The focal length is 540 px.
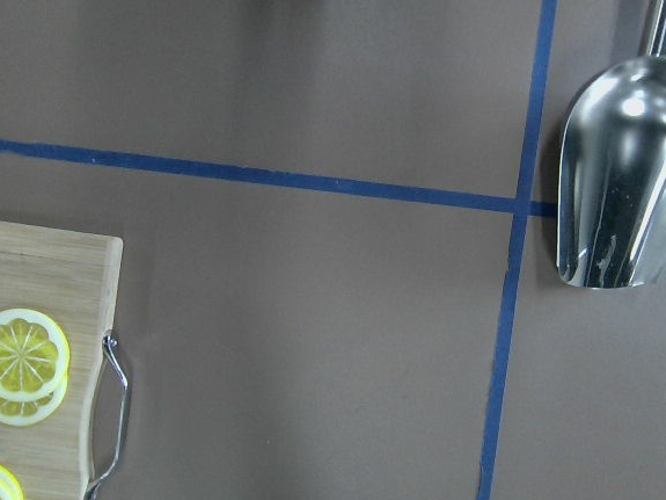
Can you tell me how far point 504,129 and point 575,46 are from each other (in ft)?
0.237

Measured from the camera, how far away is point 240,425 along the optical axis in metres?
0.365

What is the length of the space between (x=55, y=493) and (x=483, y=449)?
0.945 ft

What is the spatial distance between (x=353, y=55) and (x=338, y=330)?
0.184 m

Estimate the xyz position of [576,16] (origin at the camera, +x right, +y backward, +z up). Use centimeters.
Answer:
(16.3, -36.0, 15.6)

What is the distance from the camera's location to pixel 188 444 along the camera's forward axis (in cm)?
36.5

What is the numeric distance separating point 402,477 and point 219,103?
283mm

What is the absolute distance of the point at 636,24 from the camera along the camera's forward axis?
0.361m

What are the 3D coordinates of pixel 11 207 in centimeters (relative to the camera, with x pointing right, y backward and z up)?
(-21.4, -35.2, 2.9)

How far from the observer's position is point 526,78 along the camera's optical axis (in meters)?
0.361

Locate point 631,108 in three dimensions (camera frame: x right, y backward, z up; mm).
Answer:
(185, -334, 88)

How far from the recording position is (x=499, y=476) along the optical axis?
373mm

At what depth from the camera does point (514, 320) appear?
0.369m

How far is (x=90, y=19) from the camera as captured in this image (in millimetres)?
349

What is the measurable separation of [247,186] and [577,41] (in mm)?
241

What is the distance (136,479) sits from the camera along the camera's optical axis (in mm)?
364

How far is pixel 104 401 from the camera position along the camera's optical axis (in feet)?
1.177

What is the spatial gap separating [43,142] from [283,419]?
24.5cm
